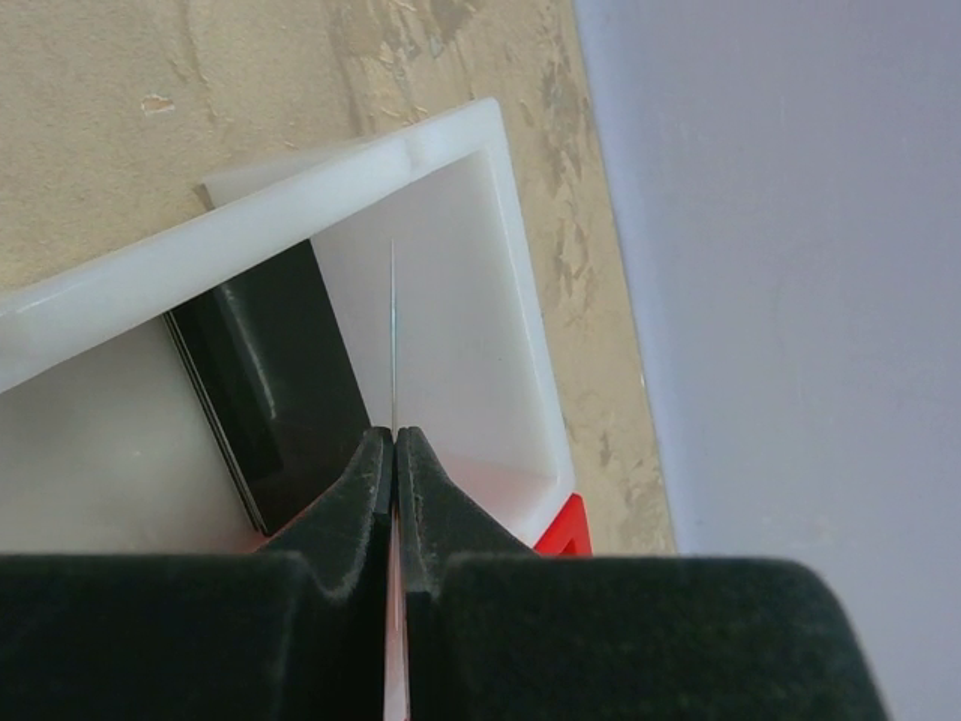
- Which side of the image, right or left, is nearer to the white bin seen at (188, 260)?
= left
- Which way should the white bin seen at (188, 260) slide to reach the farther side edge of the photo, left or right?
= right
